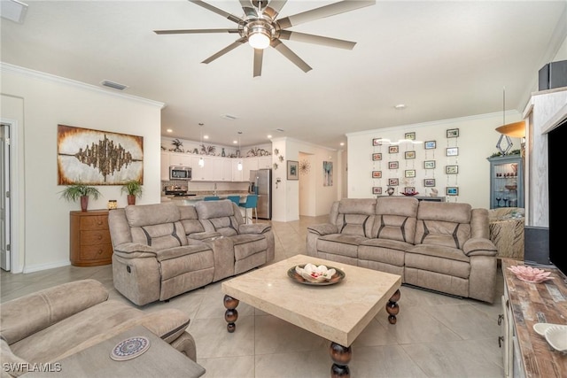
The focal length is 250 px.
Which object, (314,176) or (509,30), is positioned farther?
(314,176)

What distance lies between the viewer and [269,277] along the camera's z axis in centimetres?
206

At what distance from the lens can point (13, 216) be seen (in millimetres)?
3227

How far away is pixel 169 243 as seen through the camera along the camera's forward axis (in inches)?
117

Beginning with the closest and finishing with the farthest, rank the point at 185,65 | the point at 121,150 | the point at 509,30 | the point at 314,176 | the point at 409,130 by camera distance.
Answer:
the point at 509,30 → the point at 185,65 → the point at 121,150 → the point at 409,130 → the point at 314,176

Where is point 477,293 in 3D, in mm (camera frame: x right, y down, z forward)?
(1932, 1043, 2465)

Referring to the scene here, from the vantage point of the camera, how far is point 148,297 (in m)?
2.36

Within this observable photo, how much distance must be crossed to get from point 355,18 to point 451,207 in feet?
8.29

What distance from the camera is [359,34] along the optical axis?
2459 millimetres

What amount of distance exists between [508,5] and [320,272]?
8.95ft

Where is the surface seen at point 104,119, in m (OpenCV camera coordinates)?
(-2.86, -1.12, 3.94)

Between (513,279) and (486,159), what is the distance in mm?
4950

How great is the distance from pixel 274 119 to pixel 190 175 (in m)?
3.55

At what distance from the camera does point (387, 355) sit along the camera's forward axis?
5.62 feet

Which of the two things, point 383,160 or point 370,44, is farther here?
point 383,160

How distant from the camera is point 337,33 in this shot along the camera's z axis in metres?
2.47

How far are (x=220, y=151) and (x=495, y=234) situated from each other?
7923 millimetres

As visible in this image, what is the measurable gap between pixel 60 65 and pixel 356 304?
4.26m

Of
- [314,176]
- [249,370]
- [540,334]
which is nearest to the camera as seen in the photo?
[540,334]

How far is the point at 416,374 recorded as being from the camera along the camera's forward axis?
5.06 ft

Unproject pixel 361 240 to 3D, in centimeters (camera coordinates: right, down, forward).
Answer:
(108, 71, 339)

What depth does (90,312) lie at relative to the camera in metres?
1.40

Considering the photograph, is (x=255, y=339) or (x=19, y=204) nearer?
(x=255, y=339)
